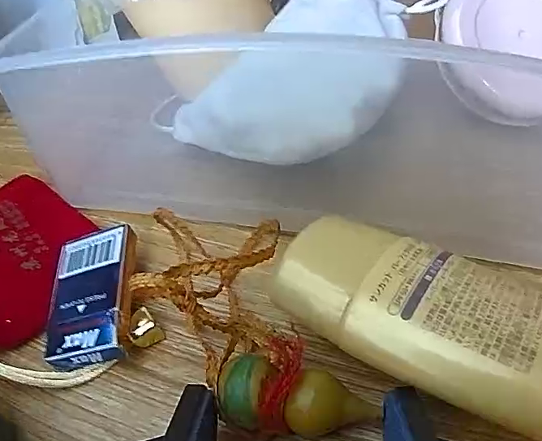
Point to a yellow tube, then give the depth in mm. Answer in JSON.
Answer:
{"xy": [466, 332], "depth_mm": 108}

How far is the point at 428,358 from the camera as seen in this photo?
10.7 cm

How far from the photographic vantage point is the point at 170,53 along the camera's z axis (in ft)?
0.398

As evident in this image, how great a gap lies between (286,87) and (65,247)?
9.4 cm

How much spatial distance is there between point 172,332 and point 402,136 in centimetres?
8.8

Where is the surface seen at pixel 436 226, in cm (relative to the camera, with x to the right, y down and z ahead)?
(5.0, 0.1, 14.5)

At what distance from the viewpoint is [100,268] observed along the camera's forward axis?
15.2 centimetres

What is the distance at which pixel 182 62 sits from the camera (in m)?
0.124

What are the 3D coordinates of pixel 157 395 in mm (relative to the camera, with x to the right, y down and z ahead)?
(-33, 49, 134)

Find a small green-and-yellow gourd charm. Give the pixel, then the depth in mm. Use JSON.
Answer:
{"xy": [292, 397], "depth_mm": 111}

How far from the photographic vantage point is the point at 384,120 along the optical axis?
0.121 meters

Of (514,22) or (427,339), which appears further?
(514,22)

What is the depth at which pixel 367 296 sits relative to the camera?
119 mm

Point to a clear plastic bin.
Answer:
(466, 178)

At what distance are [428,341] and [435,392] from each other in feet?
0.040

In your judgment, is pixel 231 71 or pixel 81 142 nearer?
pixel 231 71

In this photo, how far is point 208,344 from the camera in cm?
14.1

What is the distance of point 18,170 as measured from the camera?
0.225m

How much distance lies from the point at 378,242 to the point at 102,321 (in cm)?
8.2

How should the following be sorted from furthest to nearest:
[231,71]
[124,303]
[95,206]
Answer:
[95,206] → [124,303] → [231,71]
